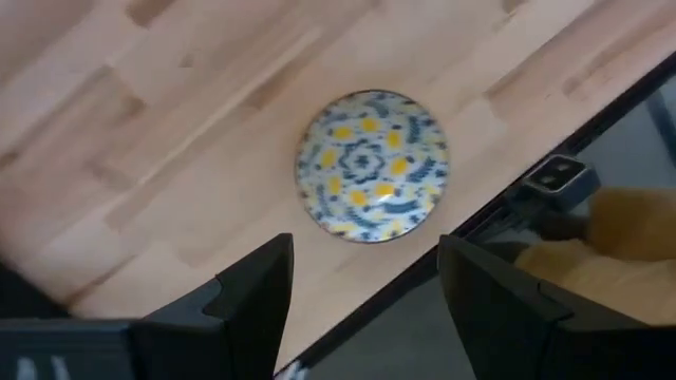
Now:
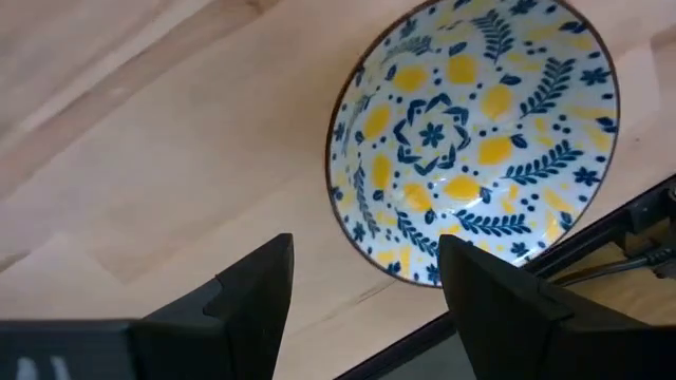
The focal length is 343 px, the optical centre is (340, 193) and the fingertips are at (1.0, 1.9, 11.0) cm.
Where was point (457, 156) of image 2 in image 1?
[379, 172]
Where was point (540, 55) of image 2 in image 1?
[402, 115]
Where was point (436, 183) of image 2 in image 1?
[368, 188]
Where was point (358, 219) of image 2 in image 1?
[318, 209]
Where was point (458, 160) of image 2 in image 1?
[380, 174]
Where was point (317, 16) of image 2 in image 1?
[288, 107]
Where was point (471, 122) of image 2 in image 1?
[383, 152]
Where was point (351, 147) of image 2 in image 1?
[312, 173]
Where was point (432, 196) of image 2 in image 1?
[367, 196]
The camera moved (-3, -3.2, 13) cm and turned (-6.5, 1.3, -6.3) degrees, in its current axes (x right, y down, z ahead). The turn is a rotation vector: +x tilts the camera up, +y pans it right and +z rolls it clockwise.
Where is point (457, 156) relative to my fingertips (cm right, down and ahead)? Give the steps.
In image 1: (379, 172)
Lens distortion: small
Without the rotation = (379, 172) rotated by (6.5, -1.3, 6.3) degrees = (376, 137)
Shift in x = 376 − 457 = -81 px
Pixels from centre = 376 − 340 = 36 px
Depth = (focal length × move right − pixels from centre × move ahead) ÷ shift = (343 × (-3) − 36 × 13) ÷ (-81) = (-1029 − 468) ÷ (-81) = -1497 ÷ (-81) = 18.5 cm
Right of the camera = (x − centre x) × depth ÷ focal length = (457 − 340) × 18.5 ÷ 343 = 6.3 cm
Down from the camera = (y − centre y) × depth ÷ focal length = (156 − 193) × 18.5 ÷ 343 = -2.0 cm
Offset = (right, down, depth) − fingertips = (6.3, -2.0, 18.5) − (1.0, 1.9, 11.0) = (5.3, -3.9, 7.5) cm
Is that point where the fingertips would close? no
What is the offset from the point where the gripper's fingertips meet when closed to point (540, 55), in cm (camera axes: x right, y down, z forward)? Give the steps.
In image 1: (402, 115)
Lens distortion: small
Without the rotation = (402, 115) rotated by (6.5, -1.3, 6.3) degrees = (406, 80)
Shift in x = 406 − 540 = -134 px
Pixels from centre = 406 − 340 = 66 px
Depth = (focal length × move right − pixels from centre × move ahead) ÷ shift = (343 × (-3) − 66 × 13) ÷ (-134) = (-1029 − 858) ÷ (-134) = -1887 ÷ (-134) = 14.1 cm
Right of the camera = (x − centre x) × depth ÷ focal length = (540 − 340) × 14.1 ÷ 343 = 8.2 cm
Down from the camera = (y − centre y) × depth ÷ focal length = (55 − 193) × 14.1 ÷ 343 = -5.7 cm
Offset = (right, down, depth) − fingertips = (8.2, -5.7, 14.1) − (1.0, 1.9, 11.0) = (7.2, -7.6, 3.1) cm
Is that point where the fingertips would close? no
